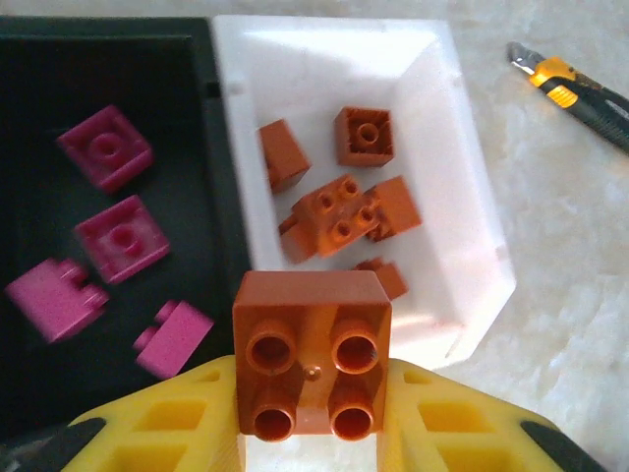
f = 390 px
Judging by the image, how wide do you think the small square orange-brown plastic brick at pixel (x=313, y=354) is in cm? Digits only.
3.1
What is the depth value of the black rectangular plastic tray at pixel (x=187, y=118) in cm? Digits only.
22.5
